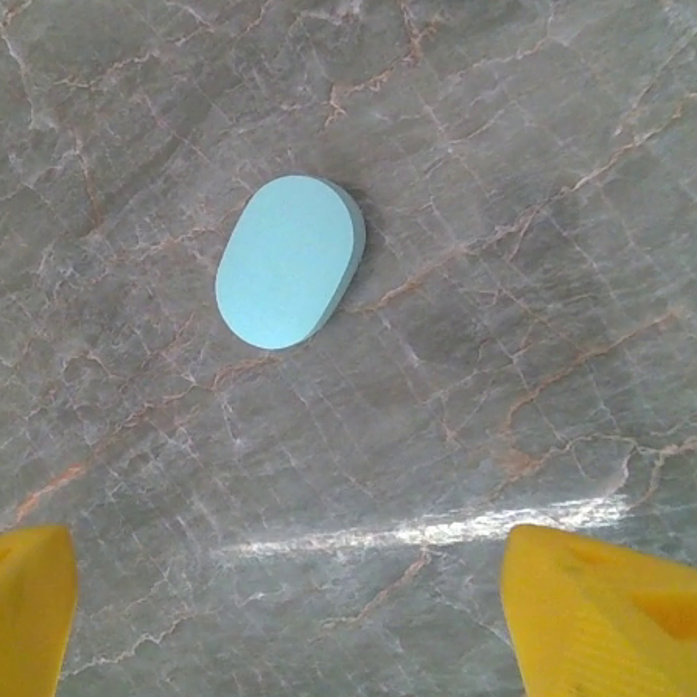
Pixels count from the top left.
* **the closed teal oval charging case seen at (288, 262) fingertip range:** 11.7cm.
